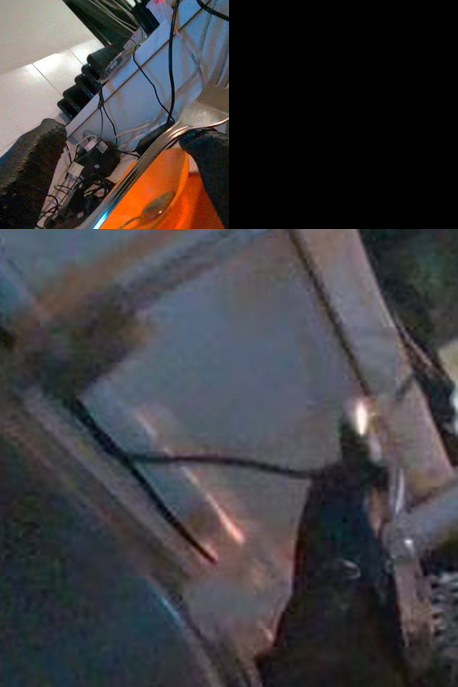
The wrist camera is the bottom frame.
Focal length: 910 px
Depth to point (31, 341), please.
53.9cm

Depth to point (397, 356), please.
69.8cm

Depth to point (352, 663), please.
7.2cm

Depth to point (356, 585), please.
8.6cm

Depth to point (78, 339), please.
52.6cm

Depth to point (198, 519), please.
72.6cm

